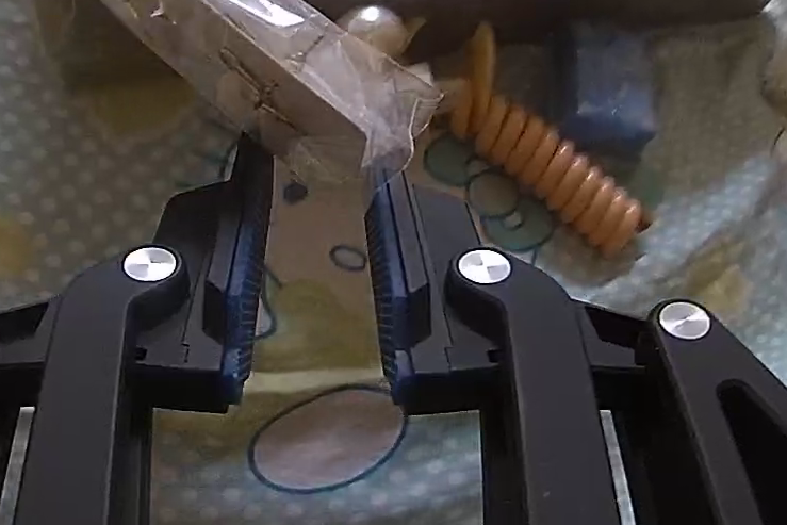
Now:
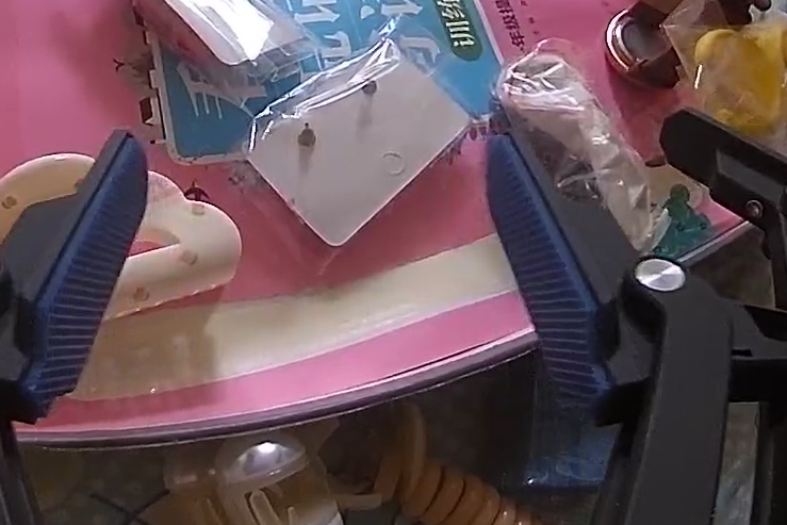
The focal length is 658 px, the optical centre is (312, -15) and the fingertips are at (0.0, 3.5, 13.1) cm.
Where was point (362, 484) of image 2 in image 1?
[442, 98]
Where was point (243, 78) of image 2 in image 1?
out of view
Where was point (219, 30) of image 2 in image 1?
out of view
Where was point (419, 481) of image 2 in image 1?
[488, 108]
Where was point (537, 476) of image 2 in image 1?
[586, 105]
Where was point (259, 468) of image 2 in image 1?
[366, 27]
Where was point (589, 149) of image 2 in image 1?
out of view
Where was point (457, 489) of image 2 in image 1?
[520, 121]
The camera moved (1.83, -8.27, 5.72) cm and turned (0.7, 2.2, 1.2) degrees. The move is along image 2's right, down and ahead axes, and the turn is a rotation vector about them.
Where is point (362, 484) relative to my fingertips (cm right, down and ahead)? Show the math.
In image 1: (442, 98)
Lens distortion: too large to triangulate
Depth by eye ≈ 11.9 cm
Right of the camera ≈ 1.2 cm
Down from the camera ≈ 11.5 cm
Offset = (right, down, depth) - fingertips = (1.2, 11.5, 11.9) - (0.0, 3.5, 13.1) = (1.2, 8.0, -1.2) cm
Would the fingertips close on that exact spot? no
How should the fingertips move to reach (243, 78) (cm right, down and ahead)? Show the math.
In image 1: out of view, so can't triangulate
Depth by eye ≈ 18.8 cm
Right of the camera = (x - centre x) × depth / focal length = (243 - 312) × 18.8 / 658 = -2.0 cm
Down from the camera = (y - centre y) × depth / focal length = (78 - (-15)) × 18.8 / 658 = 2.7 cm
Offset = (right, down, depth) - fingertips = (-2.0, 2.7, 18.8) - (0.0, 3.5, 13.1) = (-2.0, -0.8, 5.7) cm
Would the fingertips close on that exact spot? no
